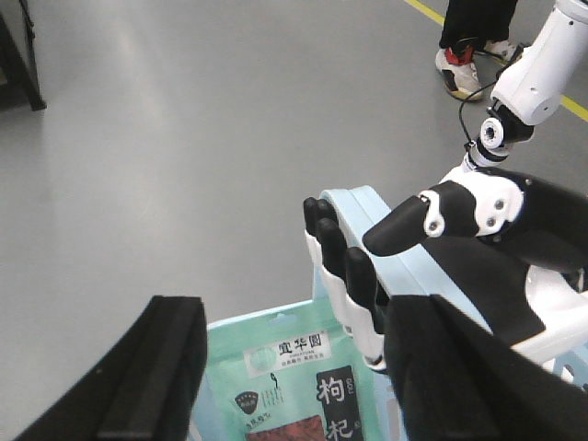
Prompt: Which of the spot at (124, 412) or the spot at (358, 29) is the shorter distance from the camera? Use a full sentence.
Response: When the spot at (124, 412) and the spot at (358, 29) are compared by distance to the camera, the closer is the spot at (124, 412).

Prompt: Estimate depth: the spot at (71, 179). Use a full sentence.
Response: Seen from the camera, the spot at (71, 179) lies at a depth of 1.61 m.

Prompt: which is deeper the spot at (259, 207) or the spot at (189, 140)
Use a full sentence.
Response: Between the spot at (259, 207) and the spot at (189, 140), the greater distance from the camera belongs to the spot at (189, 140).

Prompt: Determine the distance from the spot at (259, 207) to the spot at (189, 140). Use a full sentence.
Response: A string stretched from the spot at (259, 207) to the spot at (189, 140) would measure 0.45 m.

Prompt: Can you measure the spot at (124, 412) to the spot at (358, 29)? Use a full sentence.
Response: The distance separating the spot at (124, 412) and the spot at (358, 29) is roughly 2.43 m.

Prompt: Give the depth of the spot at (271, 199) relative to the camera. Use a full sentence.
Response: From the viewpoint of this photo, the spot at (271, 199) is 1.53 m away.

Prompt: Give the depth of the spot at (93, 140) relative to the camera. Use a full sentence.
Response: Along the camera's viewing axis, the spot at (93, 140) is 1.74 m out.

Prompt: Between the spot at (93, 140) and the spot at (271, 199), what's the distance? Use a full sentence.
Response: As the crow flies, the spot at (93, 140) to the spot at (271, 199) is 0.76 m.

